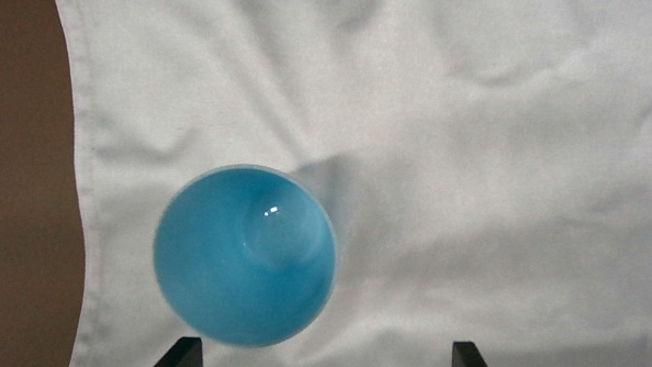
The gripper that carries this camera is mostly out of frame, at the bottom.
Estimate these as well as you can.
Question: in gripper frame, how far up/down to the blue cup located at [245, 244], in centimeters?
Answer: 2.8 centimeters up

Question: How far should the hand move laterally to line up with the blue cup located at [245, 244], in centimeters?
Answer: 5.5 centimeters to the left

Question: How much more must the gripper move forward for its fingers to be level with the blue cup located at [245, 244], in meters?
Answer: about 0.090 meters

